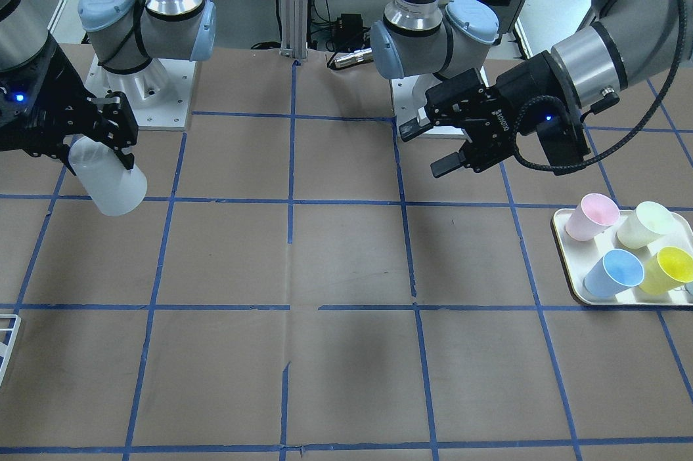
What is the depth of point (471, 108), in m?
0.502
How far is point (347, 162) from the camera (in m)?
1.032
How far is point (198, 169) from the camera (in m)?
0.997
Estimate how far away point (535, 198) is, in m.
0.999
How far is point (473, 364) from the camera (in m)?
0.814
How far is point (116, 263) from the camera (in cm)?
87.5
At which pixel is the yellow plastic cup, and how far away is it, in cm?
(672, 267), 88.2 cm
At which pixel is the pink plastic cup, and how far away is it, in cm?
(596, 213), 93.8 cm
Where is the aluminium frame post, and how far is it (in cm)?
(293, 13), 109.3 cm
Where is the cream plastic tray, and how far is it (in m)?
(599, 270), 0.851 m
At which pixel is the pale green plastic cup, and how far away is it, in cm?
(649, 221), 92.2 cm
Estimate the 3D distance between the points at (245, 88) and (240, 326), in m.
0.617
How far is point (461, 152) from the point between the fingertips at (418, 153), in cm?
6.1
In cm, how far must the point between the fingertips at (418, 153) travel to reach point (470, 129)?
6.9
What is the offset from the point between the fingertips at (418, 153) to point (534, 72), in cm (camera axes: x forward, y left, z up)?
-9.5, -10.0, 6.6
